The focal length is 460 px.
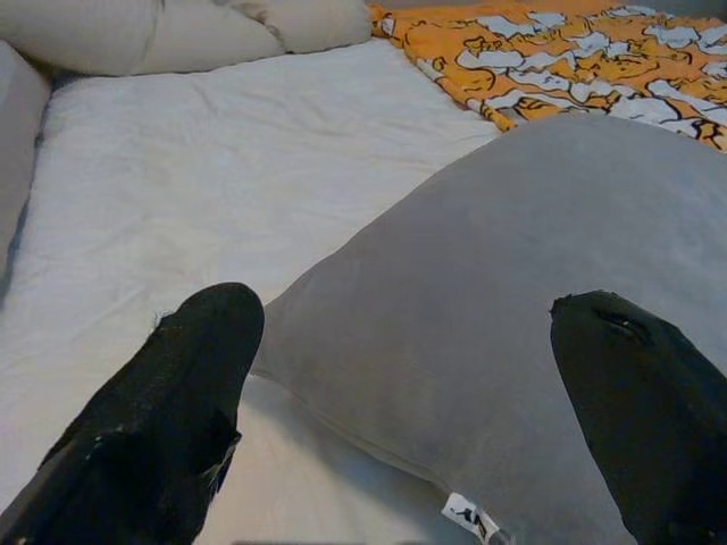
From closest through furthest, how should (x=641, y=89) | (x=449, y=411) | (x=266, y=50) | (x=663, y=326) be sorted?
1. (x=663, y=326)
2. (x=449, y=411)
3. (x=641, y=89)
4. (x=266, y=50)

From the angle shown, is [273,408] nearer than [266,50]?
Yes

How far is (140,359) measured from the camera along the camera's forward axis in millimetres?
70

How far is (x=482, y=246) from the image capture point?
23.5cm

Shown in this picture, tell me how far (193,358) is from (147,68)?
3.106 ft

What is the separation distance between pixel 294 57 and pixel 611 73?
0.605 m

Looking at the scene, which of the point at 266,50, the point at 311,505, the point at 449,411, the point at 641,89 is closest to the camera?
the point at 449,411

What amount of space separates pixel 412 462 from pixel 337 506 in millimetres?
85

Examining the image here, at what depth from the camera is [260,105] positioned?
748 millimetres

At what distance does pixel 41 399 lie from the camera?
12.57 inches

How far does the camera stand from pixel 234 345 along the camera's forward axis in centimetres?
8.4

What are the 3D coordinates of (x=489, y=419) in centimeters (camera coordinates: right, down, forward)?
(5.0, 6.0, 18.8)

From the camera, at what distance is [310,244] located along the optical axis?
46.5 cm

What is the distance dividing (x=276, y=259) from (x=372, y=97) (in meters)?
0.449

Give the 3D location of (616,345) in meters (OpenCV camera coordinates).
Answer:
(0.042, 0.012, 0.077)

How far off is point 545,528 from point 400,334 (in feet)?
0.315

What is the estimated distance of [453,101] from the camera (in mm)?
766

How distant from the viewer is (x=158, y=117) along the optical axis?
2.324 feet

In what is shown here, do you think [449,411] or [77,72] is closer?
[449,411]

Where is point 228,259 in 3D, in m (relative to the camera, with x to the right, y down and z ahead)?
(-0.132, -0.013, 0.443)

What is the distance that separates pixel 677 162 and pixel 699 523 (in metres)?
0.328

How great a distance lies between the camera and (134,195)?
534mm

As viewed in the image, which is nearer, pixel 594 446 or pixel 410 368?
pixel 594 446
